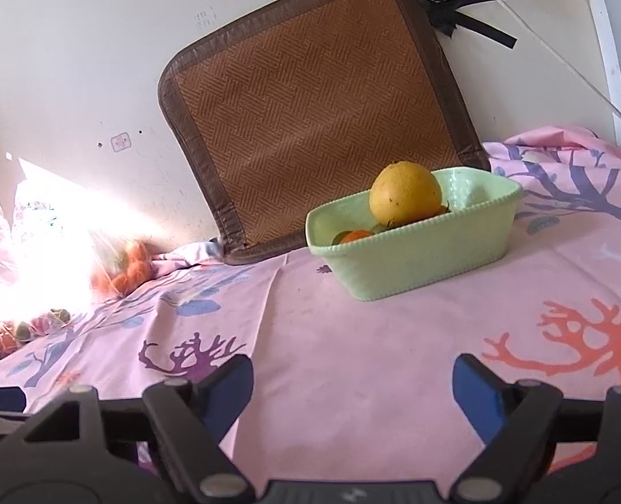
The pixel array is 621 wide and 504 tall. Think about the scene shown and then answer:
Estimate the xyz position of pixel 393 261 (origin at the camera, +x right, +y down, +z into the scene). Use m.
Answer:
(0.059, 0.007, 0.305)

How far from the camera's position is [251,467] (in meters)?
0.199

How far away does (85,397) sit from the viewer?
0.264 ft

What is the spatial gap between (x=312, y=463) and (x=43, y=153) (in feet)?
2.260

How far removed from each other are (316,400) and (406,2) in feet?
1.664

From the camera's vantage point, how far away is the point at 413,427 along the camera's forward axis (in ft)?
0.639

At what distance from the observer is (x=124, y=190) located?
0.642 metres

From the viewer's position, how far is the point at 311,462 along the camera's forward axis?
194 millimetres

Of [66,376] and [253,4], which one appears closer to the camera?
[66,376]

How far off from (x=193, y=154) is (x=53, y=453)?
587mm

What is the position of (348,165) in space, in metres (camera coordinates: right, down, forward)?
(0.051, -0.118, 0.579)

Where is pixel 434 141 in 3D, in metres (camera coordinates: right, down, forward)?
(0.165, -0.150, 0.556)

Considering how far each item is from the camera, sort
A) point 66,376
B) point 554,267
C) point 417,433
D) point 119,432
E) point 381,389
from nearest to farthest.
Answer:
1. point 119,432
2. point 417,433
3. point 381,389
4. point 554,267
5. point 66,376

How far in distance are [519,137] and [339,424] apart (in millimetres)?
499

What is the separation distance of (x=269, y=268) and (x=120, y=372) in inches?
7.97

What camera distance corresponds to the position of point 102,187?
0.643 metres

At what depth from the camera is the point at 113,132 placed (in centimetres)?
61.1

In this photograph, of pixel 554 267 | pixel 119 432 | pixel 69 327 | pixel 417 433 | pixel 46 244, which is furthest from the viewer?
pixel 46 244

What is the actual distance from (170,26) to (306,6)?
7.94 inches

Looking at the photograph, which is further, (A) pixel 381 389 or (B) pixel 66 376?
(B) pixel 66 376

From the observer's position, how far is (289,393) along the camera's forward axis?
250mm

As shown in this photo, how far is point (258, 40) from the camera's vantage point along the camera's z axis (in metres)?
0.535

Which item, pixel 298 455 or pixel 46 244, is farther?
pixel 46 244
